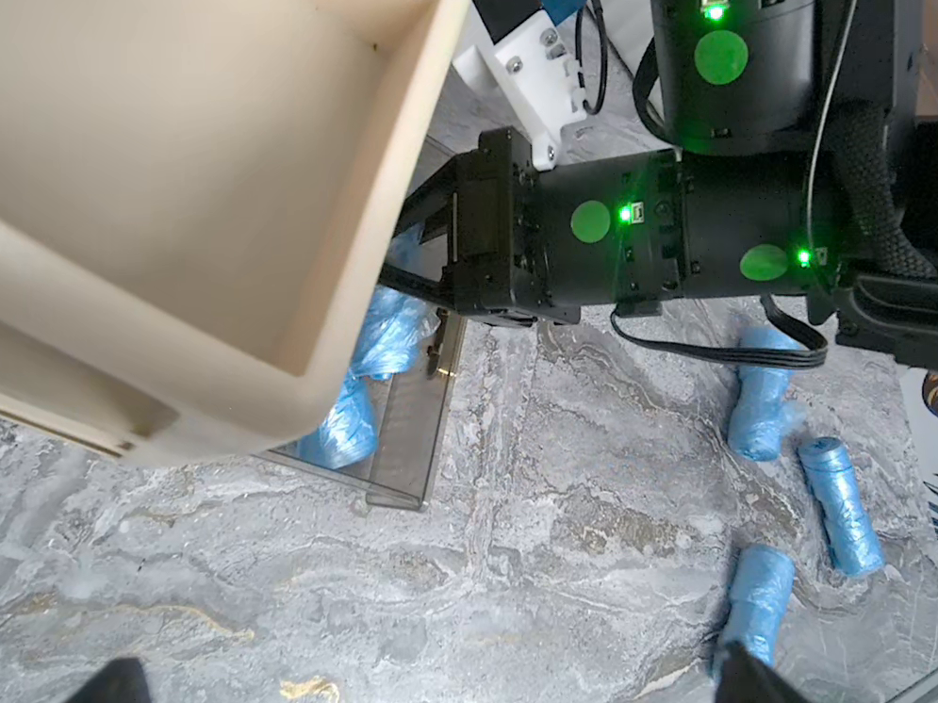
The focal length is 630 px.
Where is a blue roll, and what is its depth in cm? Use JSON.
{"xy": [858, 558], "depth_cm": 56.0}
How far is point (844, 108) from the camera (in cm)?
19.4
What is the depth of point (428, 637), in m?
0.376
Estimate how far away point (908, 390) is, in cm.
74.7
